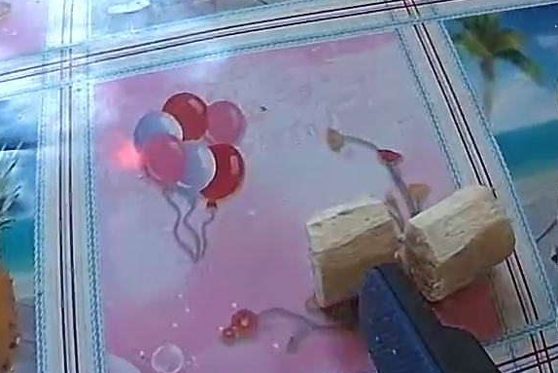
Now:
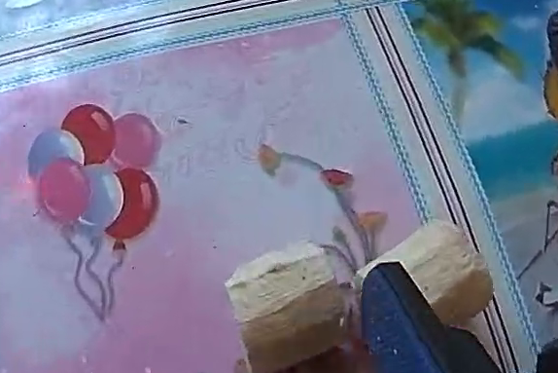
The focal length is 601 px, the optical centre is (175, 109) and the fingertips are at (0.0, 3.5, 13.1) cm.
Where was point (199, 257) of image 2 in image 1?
[277, 215]
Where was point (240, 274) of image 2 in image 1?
[316, 217]
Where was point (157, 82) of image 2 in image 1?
[242, 77]
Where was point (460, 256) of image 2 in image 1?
[488, 209]
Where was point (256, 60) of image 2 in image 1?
[323, 63]
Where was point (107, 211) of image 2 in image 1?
[201, 178]
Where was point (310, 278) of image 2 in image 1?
[372, 219]
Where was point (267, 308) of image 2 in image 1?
[338, 241]
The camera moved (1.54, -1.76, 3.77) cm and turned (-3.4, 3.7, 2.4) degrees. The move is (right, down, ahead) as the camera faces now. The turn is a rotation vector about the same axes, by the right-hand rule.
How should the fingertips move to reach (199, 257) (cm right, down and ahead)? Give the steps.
Same point in image 1: (277, 215)
Lens distortion: small
With the camera's turn undone = (277, 215) rotated by (3.4, -3.7, -2.4) degrees = (240, 174)
Disparity in y = 174 - 257 = -83 px
Pixels from centre = 174 - 109 = 65 px
Depth = (focal length * move down - pixels from centre * move ahead) / disparity = (601 * (-1.76) - 65 * 3.77) / (-83) = (-1057.76 - 245.05) / (-83) = -1302.81 / (-83) = 15.7 cm
Right of the camera: about 0.7 cm
Down from the camera: about 4.0 cm
From the fingertips = (right, down, depth) - fingertips = (0.7, 4.0, 15.7) - (0.0, 3.5, 13.1) = (0.7, 0.5, 2.6) cm
Is that point where the fingertips would close? no
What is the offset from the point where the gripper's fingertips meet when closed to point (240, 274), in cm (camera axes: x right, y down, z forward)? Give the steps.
Same point in image 1: (316, 217)
Lens distortion: small
With the camera's turn undone = (316, 217) rotated by (3.4, -3.7, -2.4) degrees = (278, 174)
Disparity in y = 174 - 274 = -100 px
Pixels from centre = 174 - 109 = 65 px
Depth = (focal length * move down - pixels from centre * move ahead) / disparity = (601 * (-1.76) - 65 * 3.77) / (-100) = (-1057.76 - 245.05) / (-100) = -1302.81 / (-100) = 13.0 cm
Right of the camera: about 1.5 cm
Down from the camera: about 3.7 cm
From the fingertips = (right, down, depth) - fingertips = (1.5, 3.7, 13.0) - (0.0, 3.5, 13.1) = (1.5, 0.2, -0.1) cm
Is that point where the fingertips would close? yes
